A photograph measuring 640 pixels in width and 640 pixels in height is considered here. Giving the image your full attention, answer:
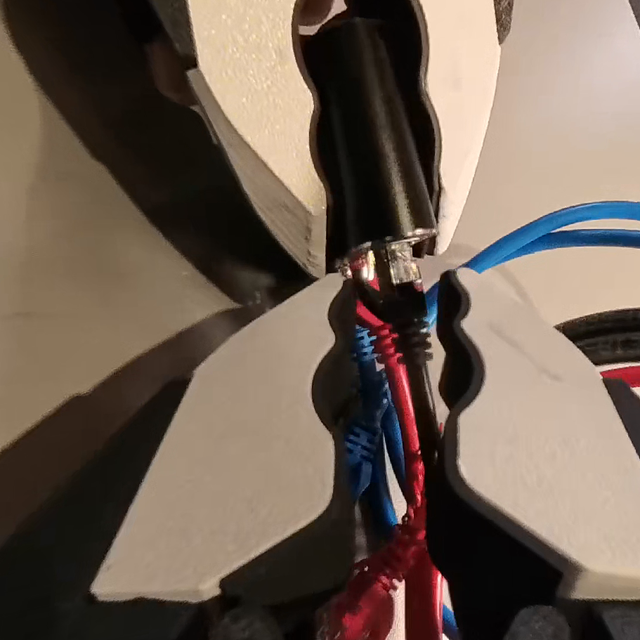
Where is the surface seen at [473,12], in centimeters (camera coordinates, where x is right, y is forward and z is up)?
(3.9, 13.4, 7.5)

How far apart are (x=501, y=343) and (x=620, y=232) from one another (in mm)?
104

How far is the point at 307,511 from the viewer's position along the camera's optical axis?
0.239 feet

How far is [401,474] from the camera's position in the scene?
0.15 meters

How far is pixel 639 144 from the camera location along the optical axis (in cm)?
33.9

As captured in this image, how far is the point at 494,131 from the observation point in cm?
27.4

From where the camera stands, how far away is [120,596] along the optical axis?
0.07 meters

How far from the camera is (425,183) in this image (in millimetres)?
144

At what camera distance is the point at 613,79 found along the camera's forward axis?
351 millimetres

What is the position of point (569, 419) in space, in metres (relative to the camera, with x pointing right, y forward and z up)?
(0.038, 0.081, -0.015)

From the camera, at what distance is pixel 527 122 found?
0.949ft

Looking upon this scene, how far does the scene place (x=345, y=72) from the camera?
13.1 centimetres

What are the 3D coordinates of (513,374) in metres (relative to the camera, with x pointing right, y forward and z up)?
(0.033, 0.091, -0.009)
